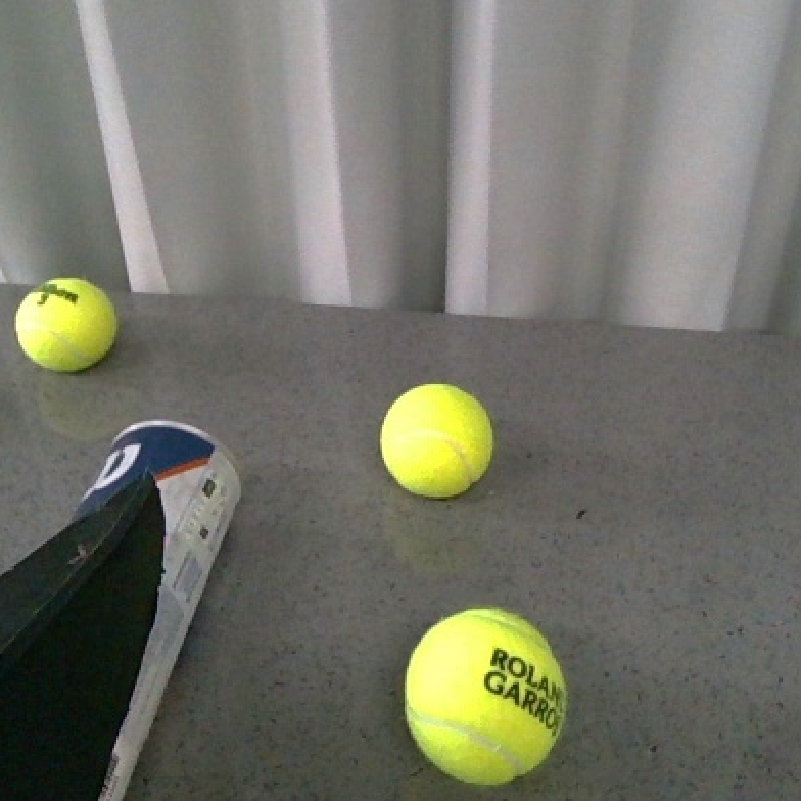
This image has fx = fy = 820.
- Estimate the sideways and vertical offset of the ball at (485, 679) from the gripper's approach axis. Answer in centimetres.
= 1.5 right, 20.4 down
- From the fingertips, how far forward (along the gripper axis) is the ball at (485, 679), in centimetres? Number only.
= 12.4
